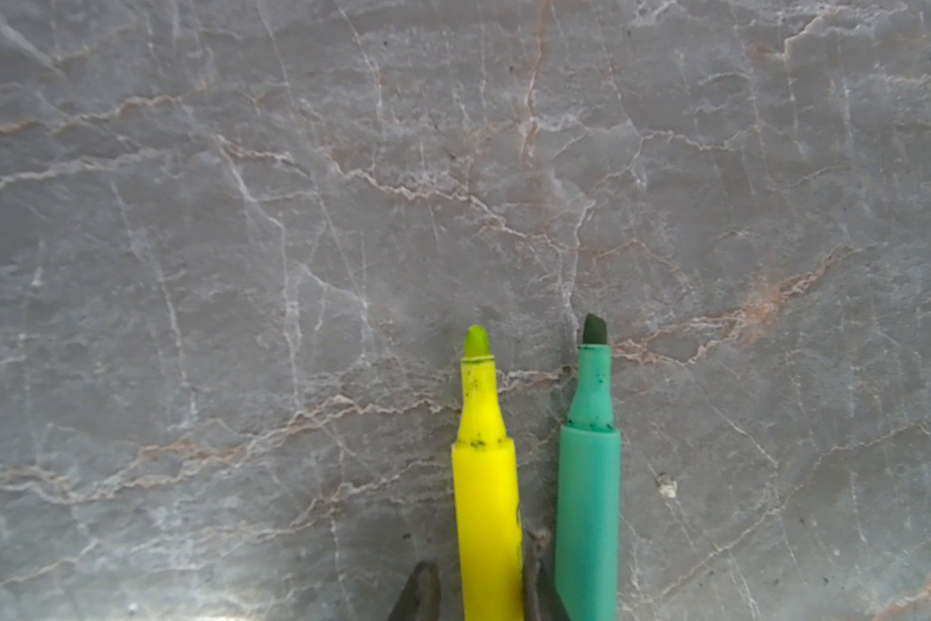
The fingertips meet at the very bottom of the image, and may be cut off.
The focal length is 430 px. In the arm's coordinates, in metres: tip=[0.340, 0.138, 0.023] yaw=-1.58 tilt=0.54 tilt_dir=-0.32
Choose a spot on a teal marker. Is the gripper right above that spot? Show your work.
Teal marker: at (589, 447)
Going straight down, the gripper lands at: (472, 588)
Gap right in the picture ≈ 0.028 m
Gap up in the picture ≈ 0.028 m
Picture right, in the arm's axes = (cos(yaw), sin(yaw)) = (cos(-1.58), sin(-1.58)) = (-0.009, -1.000)
Picture up, in the arm's axes = (-sin(yaw), cos(yaw)) = (1.000, -0.009)
Move = gap right × picture right + gap up × picture up = 0.028 × (-0.009, -1.000) + 0.028 × (1.000, -0.009) = (0.028, -0.028) m
New position = tip + move = (0.340, 0.138) + (0.028, -0.028) = (0.368, 0.110) m
Length of the move = √(0.028² + (-0.028)²) = 0.040 m
Lined up (within 0.02 m)? 0.040 ≥ 0.02, so no
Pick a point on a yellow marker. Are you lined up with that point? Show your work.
Yellow marker: at (484, 491)
Going straight down, the gripper lands at: (472, 588)
Gap right in the picture ≈ 0.003 m
Gap up in the picture ≈ 0.021 m
Picture right, in the arm's axes = (cos(yaw), sin(yaw)) = (cos(-1.58), sin(-1.58)) = (-0.009, -1.000)
Picture up, in the arm's axes = (-sin(yaw), cos(yaw)) = (1.000, -0.009)
Move = gap right × picture right + gap up × picture up = 0.003 × (-0.009, -1.000) + 0.021 × (1.000, -0.009) = (0.021, -0.003) m
New position = tip + move = (0.340, 0.138) + (0.021, -0.003) = (0.361, 0.135) m
Length of the move = √(0.021² + (-0.003)²) = 0.021 m
Lined up (within 0.02 m)? 0.021 ≥ 0.02, so no
